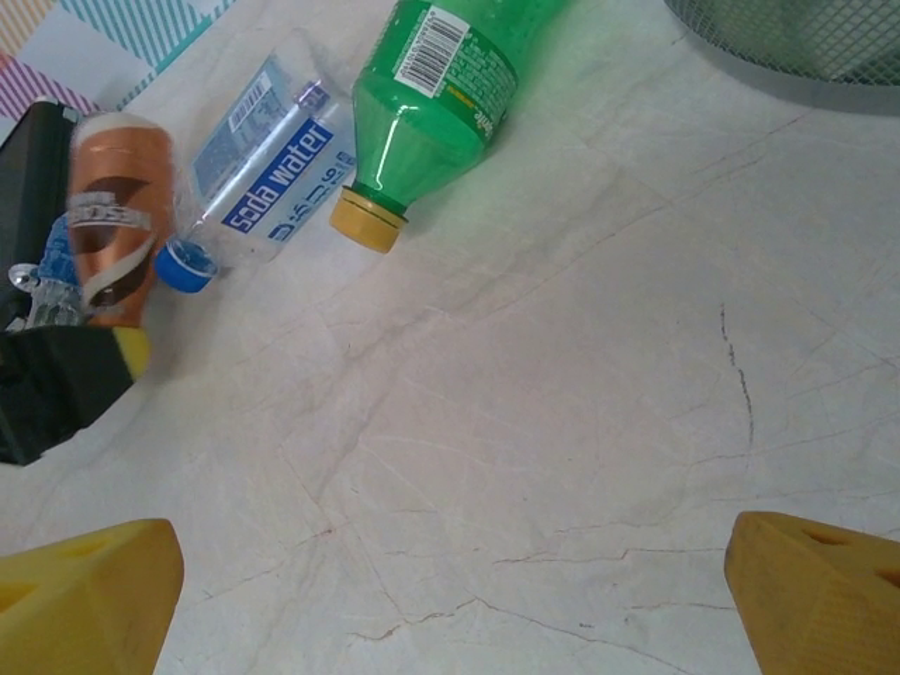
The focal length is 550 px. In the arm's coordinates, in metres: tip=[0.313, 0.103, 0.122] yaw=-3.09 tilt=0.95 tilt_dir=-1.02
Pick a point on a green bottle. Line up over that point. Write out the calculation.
Green bottle: at (436, 87)
Where the gripper would land: (641, 537)
Gap right in the image ≈ -0.041 m
Gap up in the image ≈ 0.163 m
Image right, in the arm's axes = (cos(yaw), sin(yaw)) = (cos(-3.09), sin(-3.09)) = (-0.999, -0.052)
Image up, in the arm's axes = (-sin(yaw), cos(yaw)) = (0.052, -0.999)
Move = gap right · image right + gap up · image up = -0.041 · (-0.999, -0.052) + 0.163 · (0.052, -0.999) = (0.049, -0.161) m
New position = tip + move = (0.313, 0.103) + (0.049, -0.161) = (0.362, -0.058) m
Distance to move = √(0.049² + (-0.161)²) = 0.168 m
Already lined up (within 0.02 m)? 0.168 ≥ 0.02, so no
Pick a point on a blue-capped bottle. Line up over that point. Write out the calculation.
Blue-capped bottle: at (279, 153)
Where the gripper would land: (641, 537)
Gap right in the image ≈ -0.138 m
Gap up in the image ≈ 0.179 m
Image right, in the arm's axes = (cos(yaw), sin(yaw)) = (cos(-3.09), sin(-3.09)) = (-0.999, -0.052)
Image up, in the arm's axes = (-sin(yaw), cos(yaw)) = (0.052, -0.999)
Move = gap right · image right + gap up · image up = -0.138 · (-0.999, -0.052) + 0.179 · (0.052, -0.999) = (0.147, -0.172) m
New position = tip + move = (0.313, 0.103) + (0.147, -0.172) = (0.460, -0.069) m
Distance to move = √(0.147² + (-0.172)²) = 0.226 m
Already lined up (within 0.02 m)? 0.226 ≥ 0.02, so no
